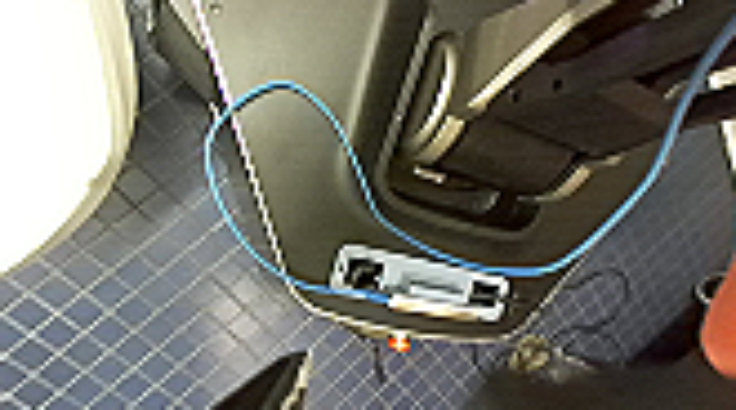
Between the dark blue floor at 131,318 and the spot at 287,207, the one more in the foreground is the spot at 287,207.
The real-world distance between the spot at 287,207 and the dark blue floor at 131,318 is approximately 475 mm.
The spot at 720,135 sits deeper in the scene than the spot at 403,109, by 699 mm.
